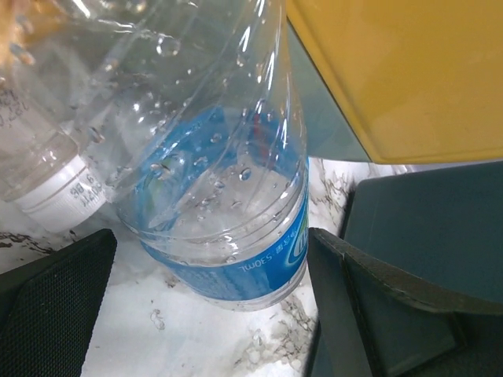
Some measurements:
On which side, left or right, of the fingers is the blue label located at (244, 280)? right
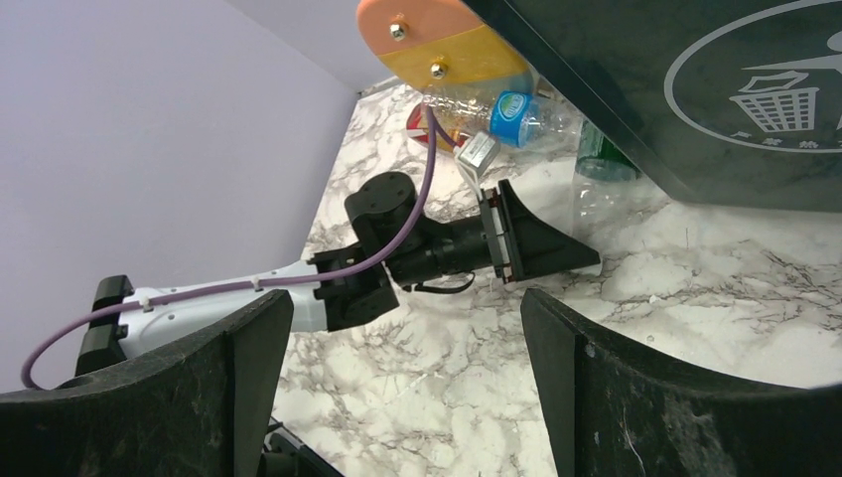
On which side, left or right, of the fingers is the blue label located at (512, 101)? right
